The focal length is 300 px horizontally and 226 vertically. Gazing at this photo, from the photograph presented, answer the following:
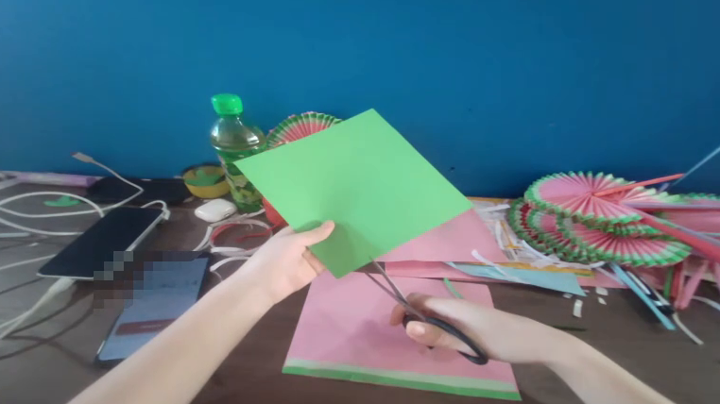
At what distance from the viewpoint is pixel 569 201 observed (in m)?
0.398

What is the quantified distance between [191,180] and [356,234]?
0.984 feet

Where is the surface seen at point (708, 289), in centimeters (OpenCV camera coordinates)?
(43.8, 14.7, 37.8)

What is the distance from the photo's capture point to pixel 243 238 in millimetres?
407

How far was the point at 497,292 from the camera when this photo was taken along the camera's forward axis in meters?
0.351

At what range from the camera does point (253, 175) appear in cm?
28.9

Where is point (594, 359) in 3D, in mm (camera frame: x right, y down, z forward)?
(161, 144, 199)

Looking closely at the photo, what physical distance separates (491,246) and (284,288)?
11.68 inches

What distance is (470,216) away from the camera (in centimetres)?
46.6

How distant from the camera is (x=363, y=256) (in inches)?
11.18

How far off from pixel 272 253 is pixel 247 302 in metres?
0.054

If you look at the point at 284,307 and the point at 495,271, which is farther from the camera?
the point at 495,271

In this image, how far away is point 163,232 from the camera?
41.1cm

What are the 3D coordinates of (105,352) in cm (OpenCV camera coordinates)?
(-23.4, 18.4, 25.9)

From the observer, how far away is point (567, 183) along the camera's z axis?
439 millimetres

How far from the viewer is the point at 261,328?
0.274 meters

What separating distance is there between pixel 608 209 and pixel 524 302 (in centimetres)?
18.7

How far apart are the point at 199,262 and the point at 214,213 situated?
104 millimetres

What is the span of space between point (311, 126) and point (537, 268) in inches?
15.01

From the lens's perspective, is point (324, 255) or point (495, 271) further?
point (495, 271)
